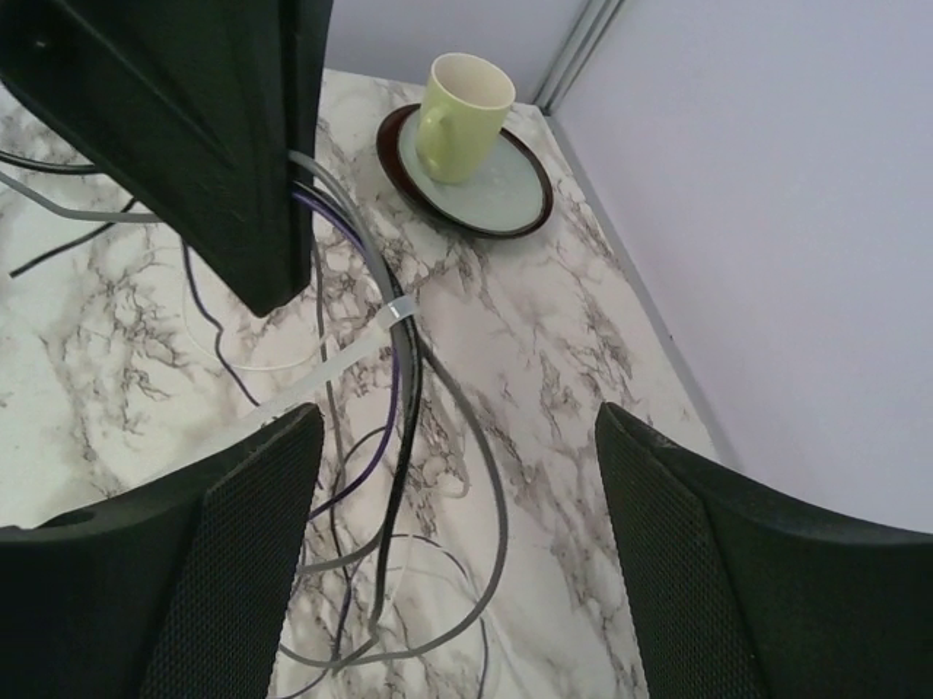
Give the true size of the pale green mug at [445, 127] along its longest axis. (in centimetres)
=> about 12 cm
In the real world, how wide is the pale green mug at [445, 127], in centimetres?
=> about 8 cm
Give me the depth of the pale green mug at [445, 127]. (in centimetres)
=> about 52 cm
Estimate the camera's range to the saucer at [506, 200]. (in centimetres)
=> about 62 cm
